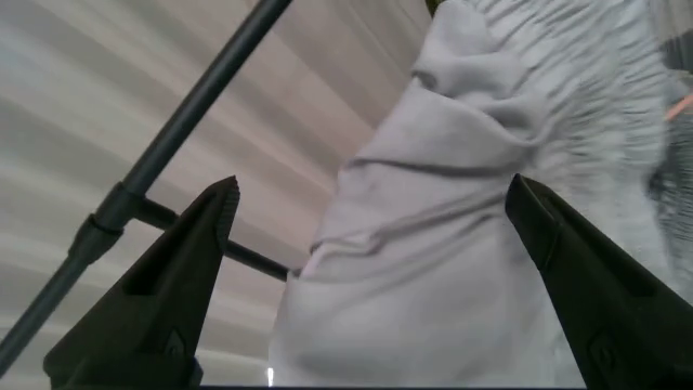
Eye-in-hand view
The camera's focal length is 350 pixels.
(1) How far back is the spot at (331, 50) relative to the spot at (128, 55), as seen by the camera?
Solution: 11.0 inches
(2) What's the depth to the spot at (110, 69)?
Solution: 32.0 inches
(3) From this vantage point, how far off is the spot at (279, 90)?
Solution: 42.2 inches
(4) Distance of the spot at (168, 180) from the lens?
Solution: 39.9 inches
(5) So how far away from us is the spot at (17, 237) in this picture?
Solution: 33.9 inches
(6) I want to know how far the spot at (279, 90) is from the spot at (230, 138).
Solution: 8.3 inches
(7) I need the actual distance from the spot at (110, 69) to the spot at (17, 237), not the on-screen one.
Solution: 19.0 inches
